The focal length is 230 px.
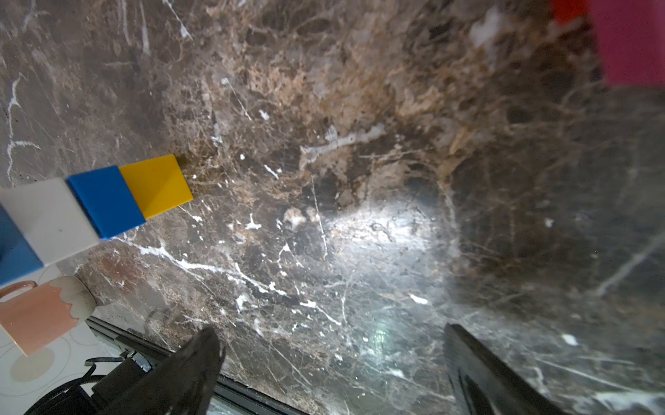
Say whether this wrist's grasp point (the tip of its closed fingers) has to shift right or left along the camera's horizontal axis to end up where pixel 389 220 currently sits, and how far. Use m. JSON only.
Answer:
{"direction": "right", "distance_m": 0.026}

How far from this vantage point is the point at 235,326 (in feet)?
0.722

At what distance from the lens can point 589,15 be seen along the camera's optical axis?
6.1 centimetres

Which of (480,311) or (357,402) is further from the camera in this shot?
(357,402)

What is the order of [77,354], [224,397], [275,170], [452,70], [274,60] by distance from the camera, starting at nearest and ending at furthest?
1. [452,70]
2. [274,60]
3. [275,170]
4. [224,397]
5. [77,354]

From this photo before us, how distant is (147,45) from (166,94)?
25mm

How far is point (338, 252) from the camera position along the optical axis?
0.424 feet

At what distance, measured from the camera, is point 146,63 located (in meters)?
0.140

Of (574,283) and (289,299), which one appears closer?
(574,283)

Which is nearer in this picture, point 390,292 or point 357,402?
point 390,292

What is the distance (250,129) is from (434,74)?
9.0 centimetres

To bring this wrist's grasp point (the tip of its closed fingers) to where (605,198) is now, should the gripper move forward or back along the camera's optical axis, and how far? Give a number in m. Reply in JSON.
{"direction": "back", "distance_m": 0.022}

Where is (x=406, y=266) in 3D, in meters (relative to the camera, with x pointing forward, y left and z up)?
(0.114, -0.037, -0.027)

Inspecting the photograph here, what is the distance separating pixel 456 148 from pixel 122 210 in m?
0.162

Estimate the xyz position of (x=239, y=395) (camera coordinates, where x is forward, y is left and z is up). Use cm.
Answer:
(28.1, 11.2, -21.3)

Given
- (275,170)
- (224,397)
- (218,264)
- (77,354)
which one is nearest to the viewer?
(275,170)

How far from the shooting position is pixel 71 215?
4.16 inches

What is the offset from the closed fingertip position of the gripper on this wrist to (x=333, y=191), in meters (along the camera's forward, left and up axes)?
(0.021, 0.000, 0.058)

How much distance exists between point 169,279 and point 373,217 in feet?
0.800

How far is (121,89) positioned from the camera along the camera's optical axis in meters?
0.161

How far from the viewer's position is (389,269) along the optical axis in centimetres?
11.9

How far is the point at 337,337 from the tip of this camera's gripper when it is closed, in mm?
71

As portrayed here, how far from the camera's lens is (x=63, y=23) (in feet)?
0.533

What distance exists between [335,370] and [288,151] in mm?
153

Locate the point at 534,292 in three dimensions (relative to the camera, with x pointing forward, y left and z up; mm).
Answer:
(92, -81, -32)

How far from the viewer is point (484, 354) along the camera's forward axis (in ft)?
0.245

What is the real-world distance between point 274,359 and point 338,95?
0.694ft
